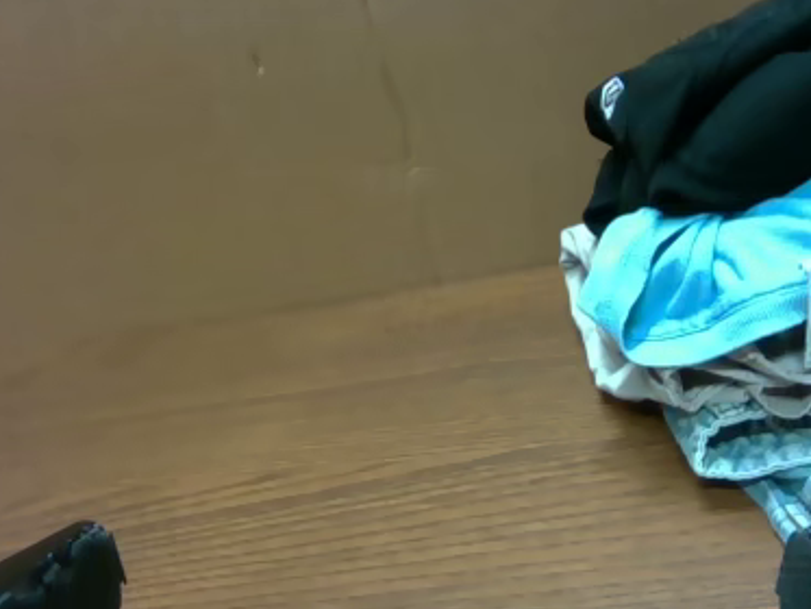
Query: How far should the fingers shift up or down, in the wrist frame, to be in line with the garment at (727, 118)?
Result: 1.8 cm up
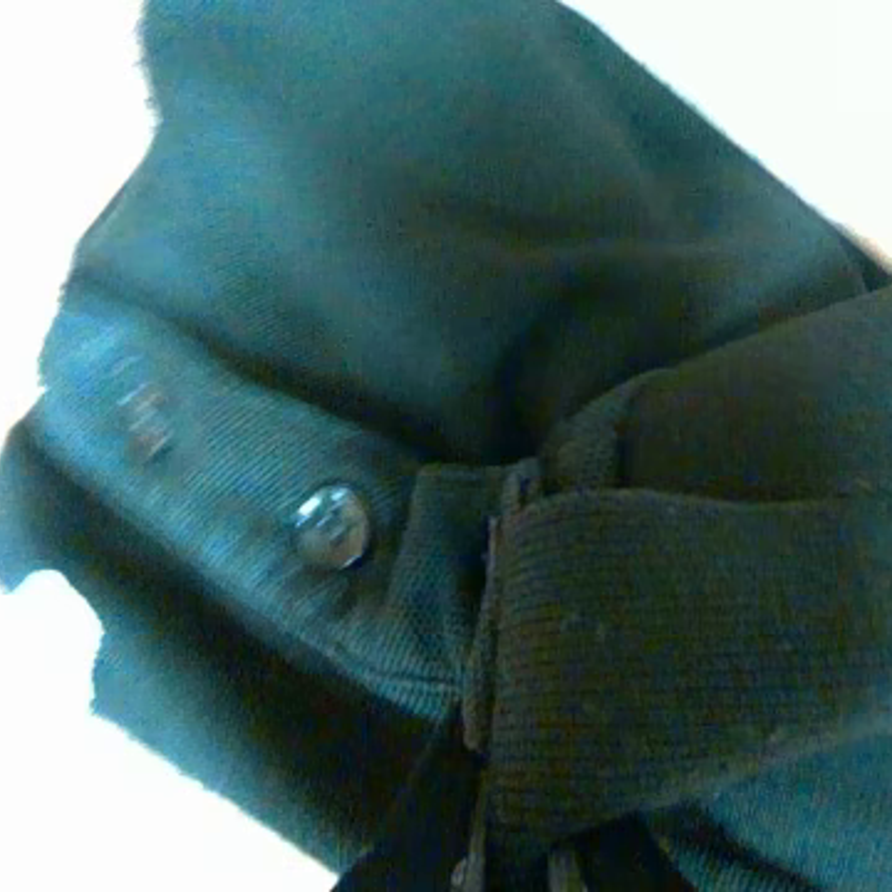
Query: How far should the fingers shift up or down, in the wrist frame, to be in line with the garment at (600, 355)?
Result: 2.0 cm up
